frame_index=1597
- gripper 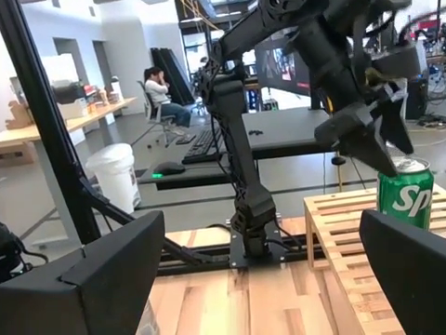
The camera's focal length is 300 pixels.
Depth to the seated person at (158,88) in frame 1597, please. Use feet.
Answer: About 13.9 ft.
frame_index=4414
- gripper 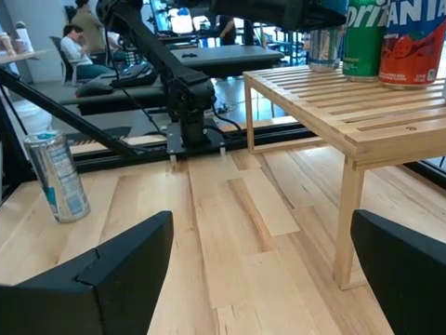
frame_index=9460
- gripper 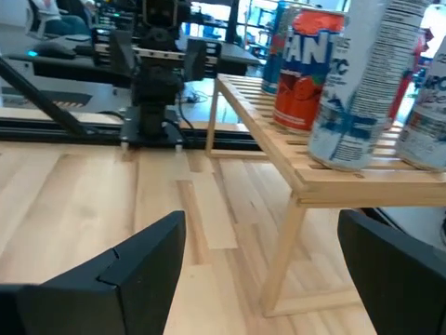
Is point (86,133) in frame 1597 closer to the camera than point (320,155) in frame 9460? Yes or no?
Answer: No.
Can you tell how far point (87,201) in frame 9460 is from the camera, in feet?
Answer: About 1.5 ft.
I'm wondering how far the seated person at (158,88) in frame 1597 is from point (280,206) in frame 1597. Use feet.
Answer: About 8.5 ft.
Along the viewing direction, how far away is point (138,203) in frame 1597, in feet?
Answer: About 9.8 ft.
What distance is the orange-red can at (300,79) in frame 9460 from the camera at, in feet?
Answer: About 1.0 ft.
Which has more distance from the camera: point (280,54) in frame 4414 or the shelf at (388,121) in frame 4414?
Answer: Point (280,54) in frame 4414.
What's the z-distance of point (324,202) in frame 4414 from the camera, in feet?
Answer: About 1.5 ft.
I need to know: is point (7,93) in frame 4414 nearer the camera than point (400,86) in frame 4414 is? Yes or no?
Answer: No.
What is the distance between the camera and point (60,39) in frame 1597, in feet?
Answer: About 16.1 ft.
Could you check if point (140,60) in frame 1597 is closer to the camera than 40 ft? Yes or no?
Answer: Yes.
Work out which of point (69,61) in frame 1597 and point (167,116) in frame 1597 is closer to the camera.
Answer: Point (69,61) in frame 1597.
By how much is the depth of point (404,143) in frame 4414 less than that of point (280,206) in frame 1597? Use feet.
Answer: 7.6 ft.
